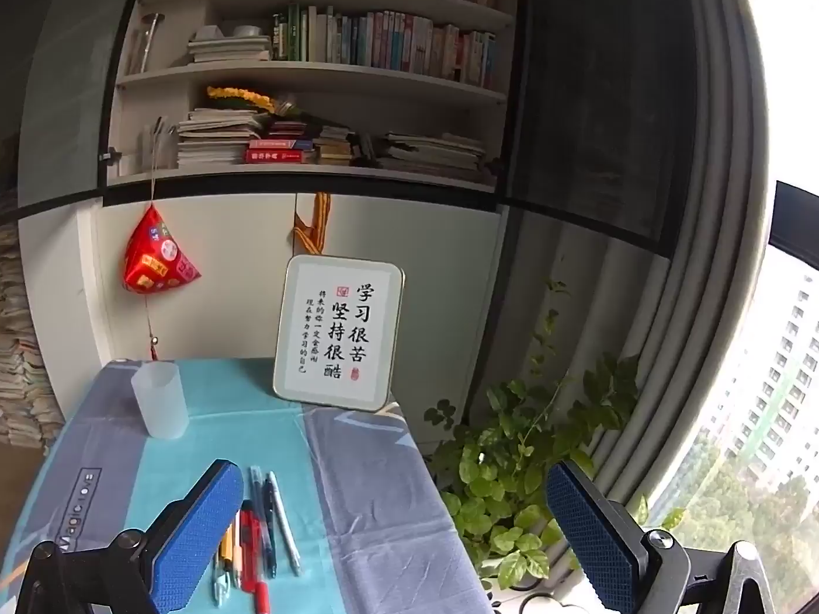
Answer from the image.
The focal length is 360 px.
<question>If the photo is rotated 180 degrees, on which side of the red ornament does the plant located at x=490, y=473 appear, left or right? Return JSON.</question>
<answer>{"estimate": "left"}</answer>
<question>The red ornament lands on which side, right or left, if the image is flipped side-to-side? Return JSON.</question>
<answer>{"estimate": "right"}</answer>
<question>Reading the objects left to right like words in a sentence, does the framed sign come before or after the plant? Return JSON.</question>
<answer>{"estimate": "before"}</answer>
